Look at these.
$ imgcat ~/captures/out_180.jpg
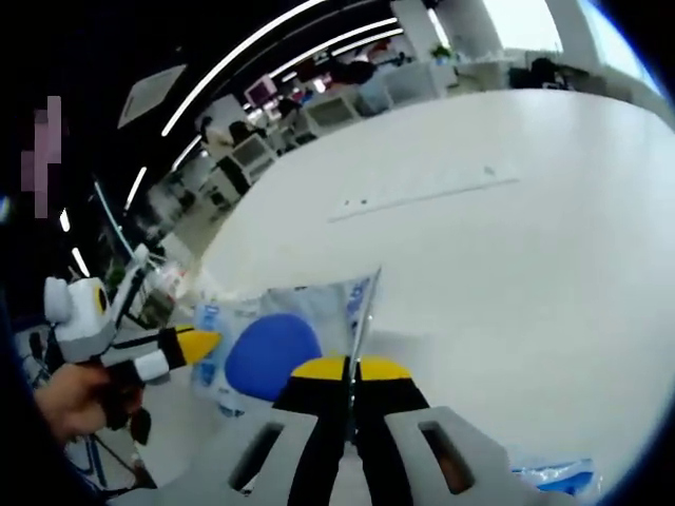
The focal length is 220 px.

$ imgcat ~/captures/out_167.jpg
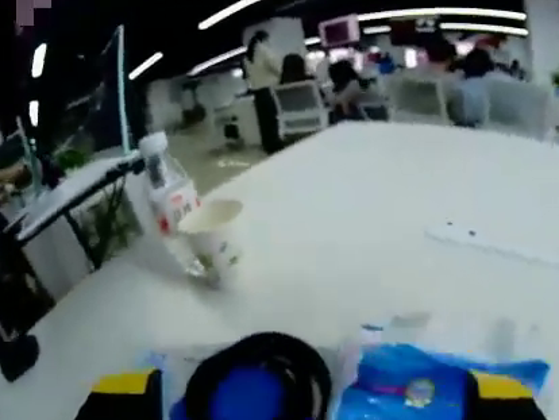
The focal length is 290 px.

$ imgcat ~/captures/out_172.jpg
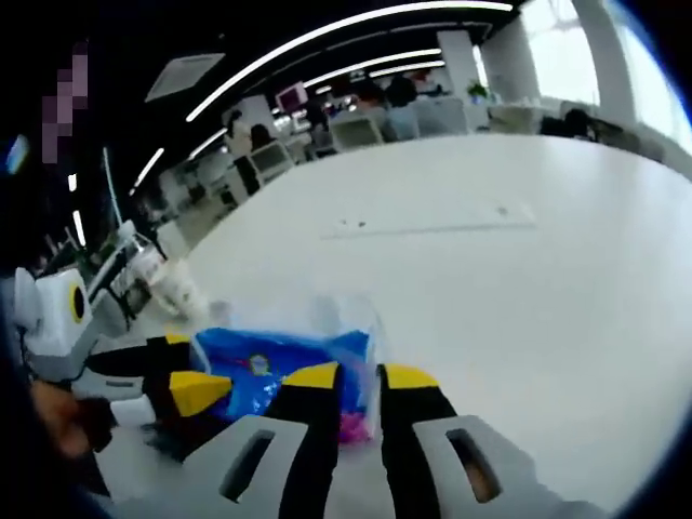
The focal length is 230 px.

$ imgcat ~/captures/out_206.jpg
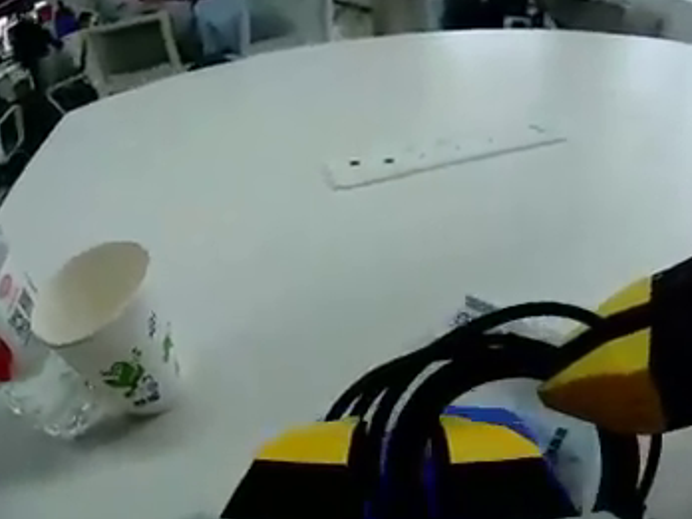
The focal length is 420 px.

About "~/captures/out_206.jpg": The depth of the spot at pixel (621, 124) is 46.2 centimetres.
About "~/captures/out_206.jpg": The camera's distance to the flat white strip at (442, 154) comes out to 41.5 centimetres.
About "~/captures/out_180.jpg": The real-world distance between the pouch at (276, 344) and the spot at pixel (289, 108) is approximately 291.3 centimetres.
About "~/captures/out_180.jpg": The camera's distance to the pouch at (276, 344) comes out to 15.3 centimetres.
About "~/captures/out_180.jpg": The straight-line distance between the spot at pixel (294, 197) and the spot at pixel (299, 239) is 17.6 centimetres.
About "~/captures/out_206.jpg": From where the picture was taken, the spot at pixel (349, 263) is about 30.3 centimetres away.
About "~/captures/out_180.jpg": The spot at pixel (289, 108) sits 225.0 centimetres from the camera.
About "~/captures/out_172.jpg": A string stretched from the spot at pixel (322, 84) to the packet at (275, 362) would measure 588.6 centimetres.
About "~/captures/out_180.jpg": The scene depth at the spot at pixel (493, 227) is 20.4 centimetres.
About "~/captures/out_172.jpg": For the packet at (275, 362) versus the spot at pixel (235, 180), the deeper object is the spot at pixel (235, 180).
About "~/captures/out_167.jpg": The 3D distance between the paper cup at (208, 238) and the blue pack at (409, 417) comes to 22.8 centimetres.
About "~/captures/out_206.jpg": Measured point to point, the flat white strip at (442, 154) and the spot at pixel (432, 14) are 283.8 centimetres apart.
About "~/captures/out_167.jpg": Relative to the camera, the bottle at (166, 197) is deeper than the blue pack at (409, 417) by 18.7 centimetres.
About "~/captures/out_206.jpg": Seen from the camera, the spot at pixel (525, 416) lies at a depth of 18.8 centimetres.
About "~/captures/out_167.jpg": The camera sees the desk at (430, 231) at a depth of 31.5 centimetres.
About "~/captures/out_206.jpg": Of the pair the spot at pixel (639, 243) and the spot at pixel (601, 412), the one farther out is the spot at pixel (639, 243).
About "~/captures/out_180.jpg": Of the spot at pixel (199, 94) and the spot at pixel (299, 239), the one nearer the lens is the spot at pixel (299, 239).
